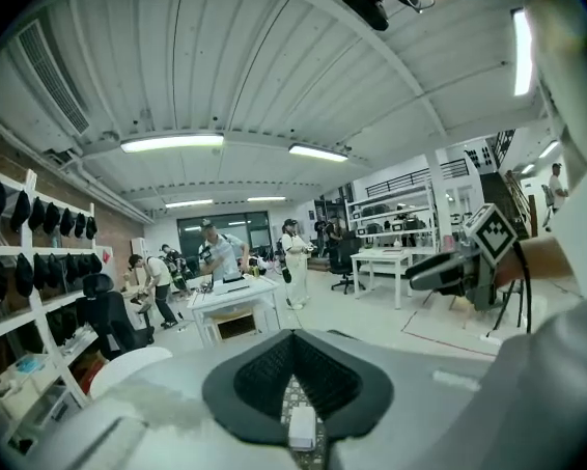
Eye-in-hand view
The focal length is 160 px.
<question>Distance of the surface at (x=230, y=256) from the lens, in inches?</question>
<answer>Its depth is about 67.1 inches.</answer>
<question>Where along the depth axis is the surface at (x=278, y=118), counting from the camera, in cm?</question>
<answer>I'd estimate 192.2 centimeters.</answer>
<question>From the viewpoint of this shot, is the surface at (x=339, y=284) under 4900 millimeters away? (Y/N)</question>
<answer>Y.</answer>
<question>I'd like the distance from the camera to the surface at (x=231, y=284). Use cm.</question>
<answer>It's 129.4 centimeters away.</answer>
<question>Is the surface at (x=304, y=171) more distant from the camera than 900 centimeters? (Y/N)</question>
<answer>N.</answer>
